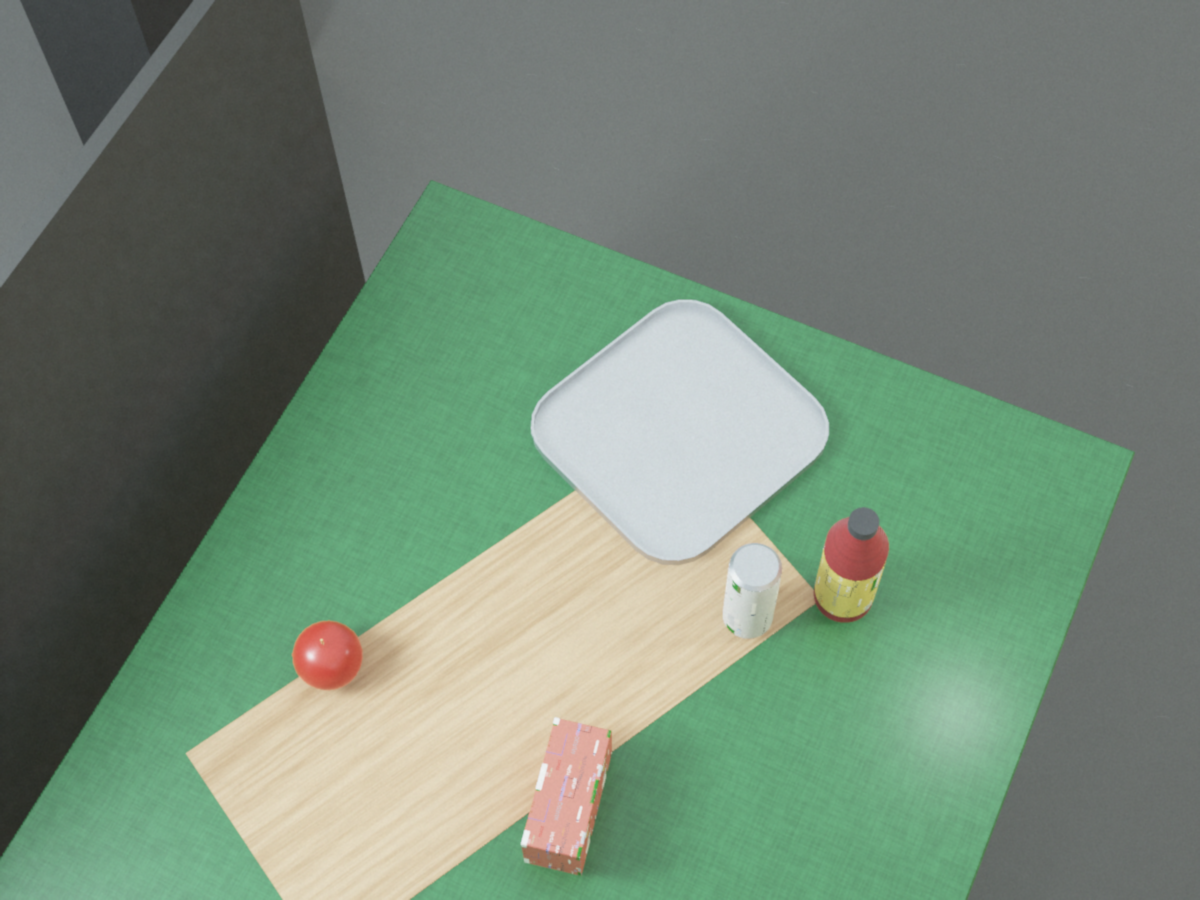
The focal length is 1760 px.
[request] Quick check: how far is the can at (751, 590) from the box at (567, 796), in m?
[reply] Estimated: 0.27 m.
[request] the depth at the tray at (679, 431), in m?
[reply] The tray at (679, 431) sits about 1.98 m away.
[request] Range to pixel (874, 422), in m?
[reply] The depth is 1.99 m.
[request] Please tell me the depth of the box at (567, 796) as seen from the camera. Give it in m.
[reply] About 1.72 m.
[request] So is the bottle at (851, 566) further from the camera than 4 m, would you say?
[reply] No.
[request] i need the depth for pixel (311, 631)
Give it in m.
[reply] The camera is 1.81 m from pixel (311, 631).
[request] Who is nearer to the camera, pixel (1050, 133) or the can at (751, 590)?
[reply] It looks like the can at (751, 590) is nearer.
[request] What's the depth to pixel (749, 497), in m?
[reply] It's roughly 1.94 m from the lens.
